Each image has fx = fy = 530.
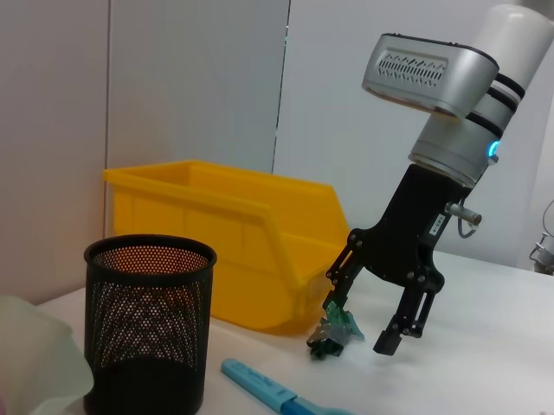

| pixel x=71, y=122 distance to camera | 49.1 cm. |
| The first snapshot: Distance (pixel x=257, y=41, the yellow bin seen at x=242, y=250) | 42.8 cm. |
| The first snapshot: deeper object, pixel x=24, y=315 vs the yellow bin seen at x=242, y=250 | The yellow bin seen at x=242, y=250. |
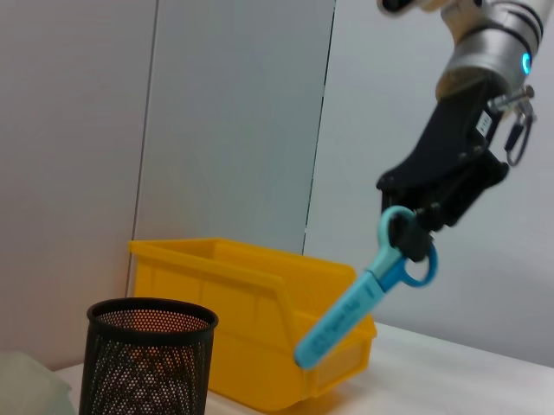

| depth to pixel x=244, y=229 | 74.0 cm. |
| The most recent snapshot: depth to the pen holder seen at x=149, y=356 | 30.7 cm. |
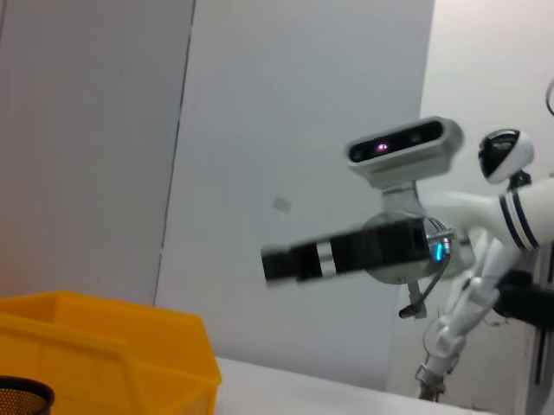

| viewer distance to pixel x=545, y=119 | 216.2 cm. |
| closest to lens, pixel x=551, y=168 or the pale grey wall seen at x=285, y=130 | The pale grey wall seen at x=285, y=130. |
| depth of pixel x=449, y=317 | 187.8 cm. |
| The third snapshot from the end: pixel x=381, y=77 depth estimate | 36.5 cm. |
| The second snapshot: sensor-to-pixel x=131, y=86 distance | 53.2 cm. |
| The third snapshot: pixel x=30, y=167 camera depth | 59.1 cm. |
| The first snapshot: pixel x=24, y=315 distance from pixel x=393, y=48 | 30.6 cm. |
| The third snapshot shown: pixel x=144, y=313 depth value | 57.9 cm. |
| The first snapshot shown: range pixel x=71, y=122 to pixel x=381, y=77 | 28.9 cm. |
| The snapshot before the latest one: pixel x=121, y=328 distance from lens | 30.5 cm. |
